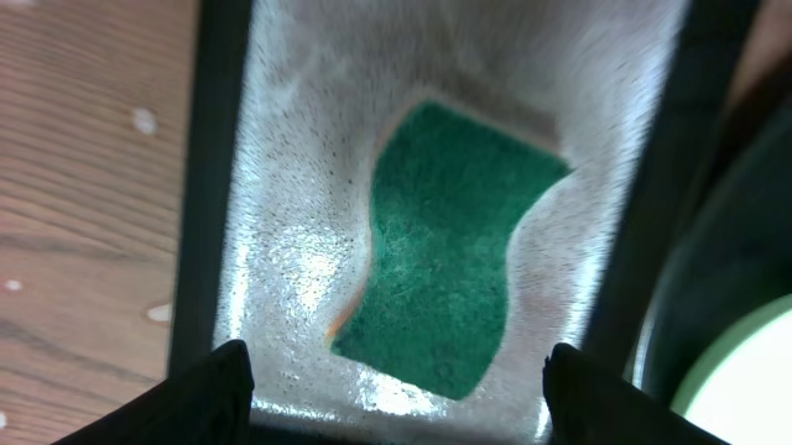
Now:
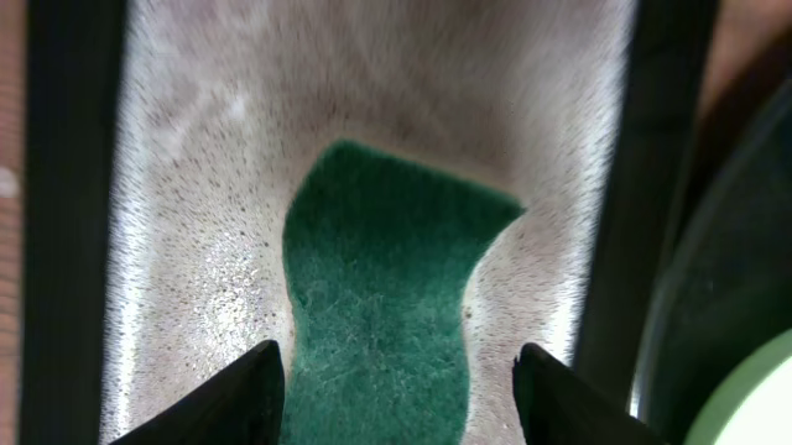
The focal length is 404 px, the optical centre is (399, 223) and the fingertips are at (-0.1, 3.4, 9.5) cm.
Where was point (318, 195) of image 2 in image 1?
[405, 145]
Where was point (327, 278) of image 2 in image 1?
[404, 213]
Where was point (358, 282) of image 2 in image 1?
[430, 218]
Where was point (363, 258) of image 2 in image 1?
[436, 199]
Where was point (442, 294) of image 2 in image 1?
[495, 235]
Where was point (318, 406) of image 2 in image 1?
[387, 314]
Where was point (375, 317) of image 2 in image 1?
[441, 248]
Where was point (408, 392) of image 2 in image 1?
[460, 311]
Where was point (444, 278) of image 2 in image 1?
[498, 222]
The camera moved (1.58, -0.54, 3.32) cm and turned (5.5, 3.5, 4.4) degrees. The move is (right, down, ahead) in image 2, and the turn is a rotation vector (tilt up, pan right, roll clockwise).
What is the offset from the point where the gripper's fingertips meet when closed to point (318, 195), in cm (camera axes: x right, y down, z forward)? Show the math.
In image 1: (405, 145)
Lens distortion: small
With the camera's turn undone = (405, 145) rotated by (-5.5, -3.5, -4.4) degrees = (376, 185)
Disparity in x = 376 − 318 = 58 px
Pixels from centre = 376 − 399 = -23 px
Depth = (focal length × move right − pixels from centre × move ahead) / disparity = (404 × 1.58 − (-23) × 3.32) / 58 = (638.32 − (-76.36)) / 58 = 714.68 / 58 = 12.3 cm
Right of the camera = (x − centre x) × depth / focal length = (318 − 399) × 12.3 / 404 = -2.5 cm
Down from the camera = (y − centre y) × depth / focal length = (195 − 223) × 12.3 / 404 = -0.9 cm
From the fingertips = (right, down, depth) − fingertips = (-2.5, -0.9, 12.3) − (-0.1, 3.4, 9.5) = (-2.4, -4.3, 2.8) cm
Would closing now pinch that exact spot? no
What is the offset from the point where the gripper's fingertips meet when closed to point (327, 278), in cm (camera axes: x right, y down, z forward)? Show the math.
In image 1: (404, 213)
Lens distortion: small
With the camera's turn undone = (404, 213) rotated by (-5.5, -3.5, -4.4) degrees = (380, 252)
Disparity in x = 380 − 327 = 53 px
Pixels from centre = 380 − 399 = -19 px
Depth = (focal length × move right − pixels from centre × move ahead) / disparity = (404 × 1.58 − (-19) × 3.32) / 53 = (638.32 − (-63.08)) / 53 = 701.4 / 53 = 13.2 cm
Right of the camera = (x − centre x) × depth / focal length = (327 − 399) × 13.2 / 404 = -2.4 cm
Down from the camera = (y − centre y) × depth / focal length = (278 − 223) × 13.2 / 404 = 1.8 cm
From the fingertips = (right, down, depth) − fingertips = (-2.4, 1.8, 13.2) − (-0.1, 3.4, 9.5) = (-2.3, -1.6, 3.7) cm
Would closing now pinch that exact spot? no
